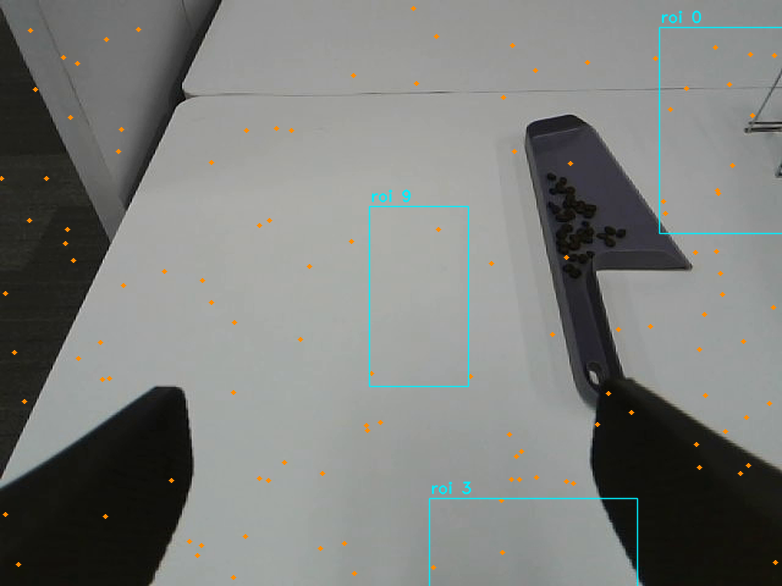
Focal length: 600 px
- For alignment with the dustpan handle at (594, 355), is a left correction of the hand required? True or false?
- false
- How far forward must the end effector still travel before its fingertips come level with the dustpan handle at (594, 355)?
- 28.7 centimetres
